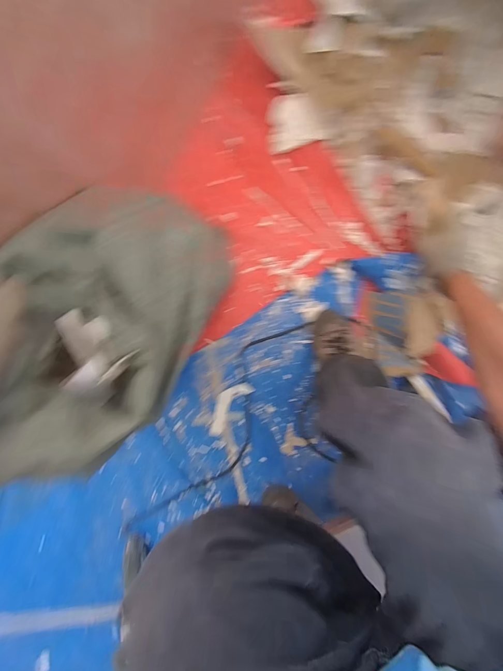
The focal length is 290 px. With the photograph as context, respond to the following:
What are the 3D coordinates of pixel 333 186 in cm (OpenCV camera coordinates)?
(18.4, -33.6, 66.3)

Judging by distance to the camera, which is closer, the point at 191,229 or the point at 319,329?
the point at 191,229

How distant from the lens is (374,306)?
657 millimetres

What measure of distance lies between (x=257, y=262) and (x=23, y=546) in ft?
2.985

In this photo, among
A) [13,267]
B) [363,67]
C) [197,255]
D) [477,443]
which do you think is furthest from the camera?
[363,67]

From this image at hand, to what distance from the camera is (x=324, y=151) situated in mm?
650

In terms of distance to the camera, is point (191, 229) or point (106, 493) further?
point (106, 493)

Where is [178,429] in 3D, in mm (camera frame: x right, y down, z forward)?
(-177, 229, 712)

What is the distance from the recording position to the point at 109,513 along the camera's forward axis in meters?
0.723

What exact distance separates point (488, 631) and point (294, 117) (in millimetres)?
788

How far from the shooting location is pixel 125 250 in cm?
45.2

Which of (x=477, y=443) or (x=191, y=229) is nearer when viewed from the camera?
(x=477, y=443)

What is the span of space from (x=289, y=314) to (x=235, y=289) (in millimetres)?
137

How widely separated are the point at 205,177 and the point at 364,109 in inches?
14.46

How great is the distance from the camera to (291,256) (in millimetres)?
653

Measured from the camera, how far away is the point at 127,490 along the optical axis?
730mm

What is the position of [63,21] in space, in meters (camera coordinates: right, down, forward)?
(-0.225, -0.377, 0.353)

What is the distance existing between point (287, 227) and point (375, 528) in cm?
57.5

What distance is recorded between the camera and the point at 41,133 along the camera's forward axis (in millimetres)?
353

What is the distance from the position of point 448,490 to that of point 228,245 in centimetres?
58.2

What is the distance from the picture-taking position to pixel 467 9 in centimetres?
63.6

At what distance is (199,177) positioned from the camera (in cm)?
65.0

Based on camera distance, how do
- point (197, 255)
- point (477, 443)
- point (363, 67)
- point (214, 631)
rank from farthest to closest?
point (363, 67)
point (197, 255)
point (477, 443)
point (214, 631)
